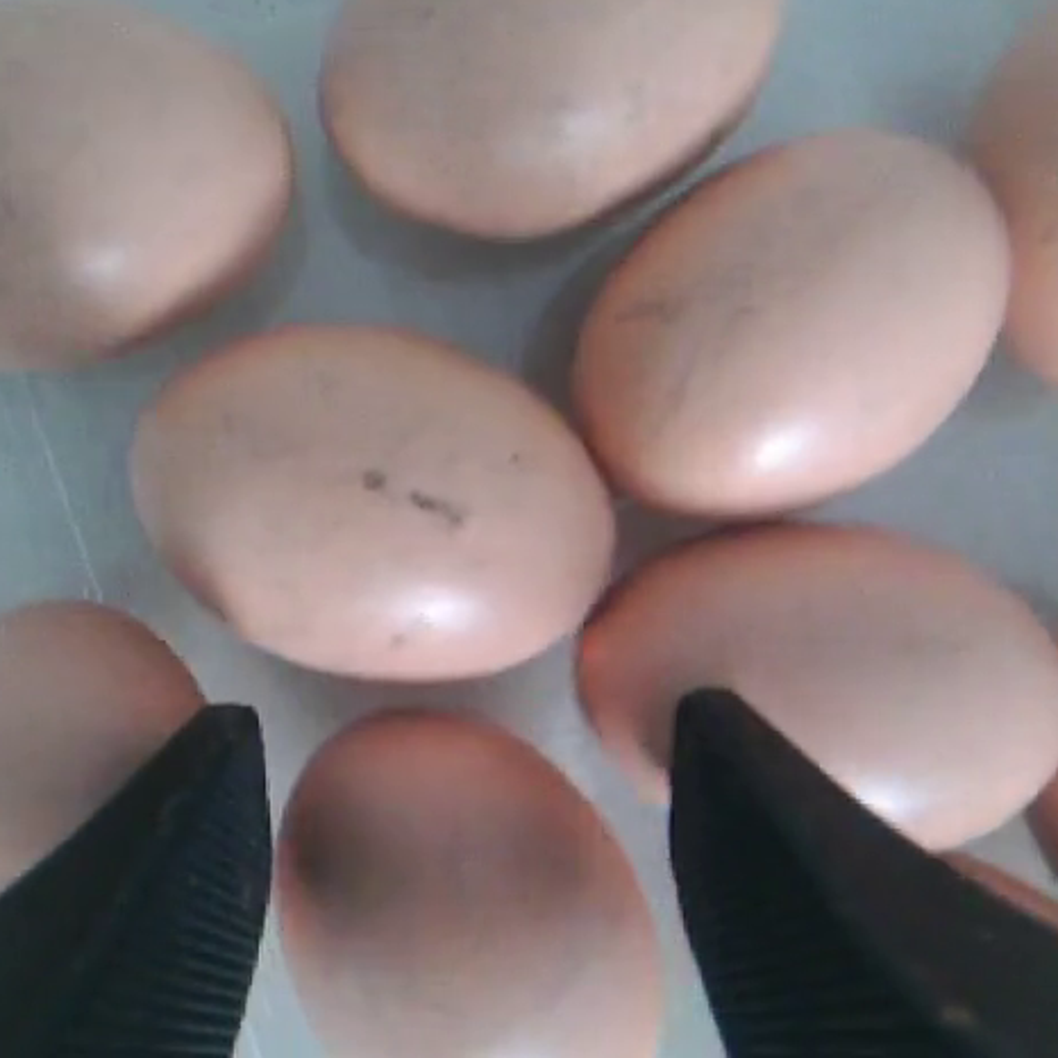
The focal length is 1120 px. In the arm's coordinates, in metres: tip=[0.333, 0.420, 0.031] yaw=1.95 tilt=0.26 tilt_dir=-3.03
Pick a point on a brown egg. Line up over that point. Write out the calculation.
Brown egg: at (26, 182)
Spot straight below the gripper: (467, 781)
Gap right in the image ≈ -0.047 m
Gap up in the image ≈ 0.062 m
Image right, in the arm's axes = (cos(yaw), sin(yaw)) = (cos(1.95), sin(1.95)) = (-0.370, 0.929)
Image up, in the arm's axes = (-sin(yaw), cos(yaw)) = (-0.929, -0.370)
Move = gap right · image right + gap up · image up = -0.047 · (-0.370, 0.929) + 0.062 · (-0.929, -0.370) = (-0.040, -0.067) m
Target = tip + move = (0.333, 0.420) + (-0.040, -0.067) = (0.293, 0.353) m
Distance to move = √((-0.040)² + (-0.067)²) = 0.078 m
Already lined up (within 0.02 m)? 0.078 ≥ 0.02, so no
